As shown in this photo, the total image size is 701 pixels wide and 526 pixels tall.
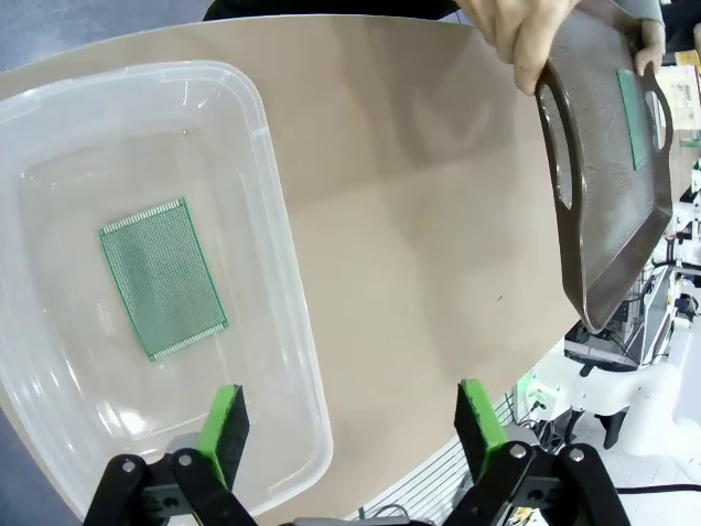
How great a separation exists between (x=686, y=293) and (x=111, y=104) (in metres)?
3.461

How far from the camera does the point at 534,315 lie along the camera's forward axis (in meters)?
0.651

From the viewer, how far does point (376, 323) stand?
1.462 ft

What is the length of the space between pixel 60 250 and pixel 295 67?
0.269m

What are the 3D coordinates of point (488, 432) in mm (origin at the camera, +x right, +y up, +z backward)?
(40, -50, -104)

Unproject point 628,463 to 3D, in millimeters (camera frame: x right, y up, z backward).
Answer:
(2001, -1435, -2085)

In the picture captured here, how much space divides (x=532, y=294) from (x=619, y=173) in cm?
33.4

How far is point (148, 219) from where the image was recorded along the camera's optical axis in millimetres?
295

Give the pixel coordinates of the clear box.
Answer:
[289,274]

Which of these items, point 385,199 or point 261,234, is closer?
point 261,234

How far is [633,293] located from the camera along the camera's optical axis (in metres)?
1.578

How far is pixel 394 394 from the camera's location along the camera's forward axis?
1.567ft

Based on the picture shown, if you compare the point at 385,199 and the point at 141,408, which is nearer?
the point at 141,408

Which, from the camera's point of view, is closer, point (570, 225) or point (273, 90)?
point (570, 225)

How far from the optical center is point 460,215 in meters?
0.504

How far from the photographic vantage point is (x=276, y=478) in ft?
0.984

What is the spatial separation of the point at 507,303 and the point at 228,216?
45.2 centimetres

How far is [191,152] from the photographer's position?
1.010 ft
